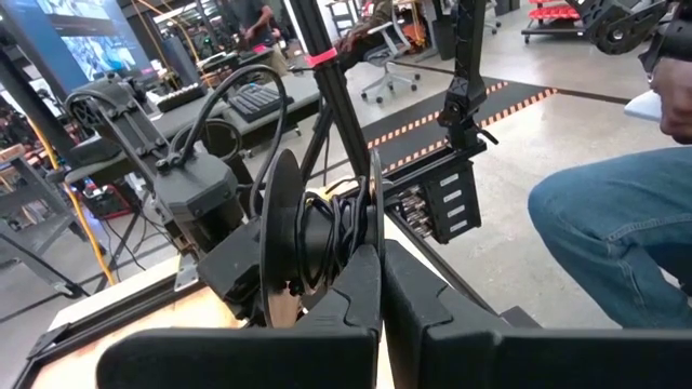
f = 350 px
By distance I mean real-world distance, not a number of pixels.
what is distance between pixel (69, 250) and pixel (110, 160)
It comes to 2.71 m.
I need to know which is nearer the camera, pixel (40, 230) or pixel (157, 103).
Looks like pixel (157, 103).
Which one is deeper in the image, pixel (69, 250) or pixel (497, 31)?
That's pixel (497, 31).
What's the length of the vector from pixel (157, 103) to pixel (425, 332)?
It comes to 1.39 m.
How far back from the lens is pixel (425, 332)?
It's about 0.06 m away.
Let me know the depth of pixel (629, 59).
2.56 m, roughly.
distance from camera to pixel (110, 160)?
0.90 m from the camera.
